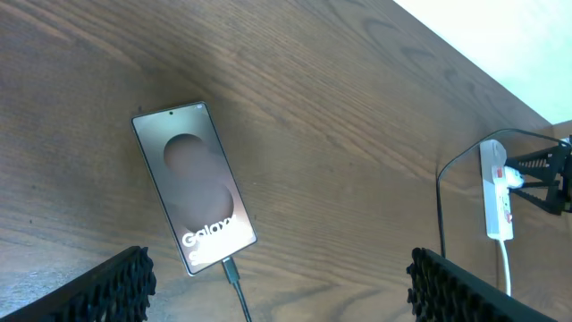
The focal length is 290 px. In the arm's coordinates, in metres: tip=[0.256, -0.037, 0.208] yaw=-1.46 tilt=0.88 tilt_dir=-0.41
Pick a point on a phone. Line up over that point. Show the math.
Phone: pixel (175, 131)
Where the gripper would land: (167, 249)
Error right in the picture ≈ -0.007 m (as if seen from straight overhead; perspective puts the point's pixel right of the landing spot)
Error up in the picture ≈ 0.114 m
Picture right, in the arm's axes = (cos(yaw), sin(yaw)) = (cos(-1.46), sin(-1.46)) = (0.111, -0.994)
Picture up, in the arm's axes = (-sin(yaw), cos(yaw)) = (0.994, 0.111)
Move = error right · picture right + error up · picture up = -0.007 · (0.111, -0.994) + 0.114 · (0.994, 0.111) = (0.113, 0.020) m
New position = tip + move = (0.256, -0.037) + (0.113, 0.020) = (0.369, -0.017) m
Length of the move = √(0.113² + 0.020²) = 0.115 m
Lined up to begin with (within 0.02 m)? 0.115 ≥ 0.02, so no
